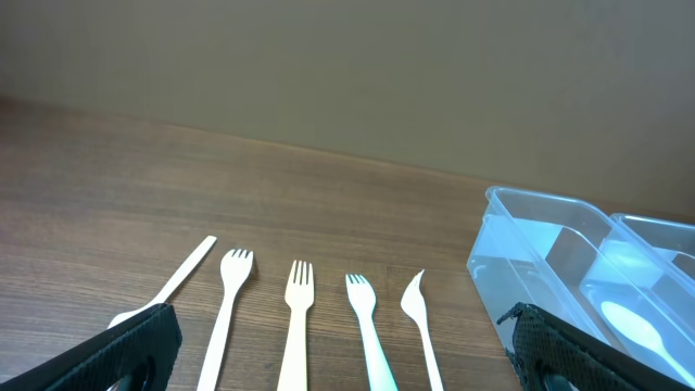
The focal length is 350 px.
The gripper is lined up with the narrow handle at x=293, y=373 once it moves 3.9cm to the left and 15.8cm down.
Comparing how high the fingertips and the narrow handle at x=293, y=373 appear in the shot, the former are higher.
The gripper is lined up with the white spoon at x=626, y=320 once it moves 27.9cm to the right and 19.3cm down.
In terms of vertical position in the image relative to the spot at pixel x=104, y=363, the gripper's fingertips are further up.
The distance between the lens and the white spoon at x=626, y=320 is 34.9cm.
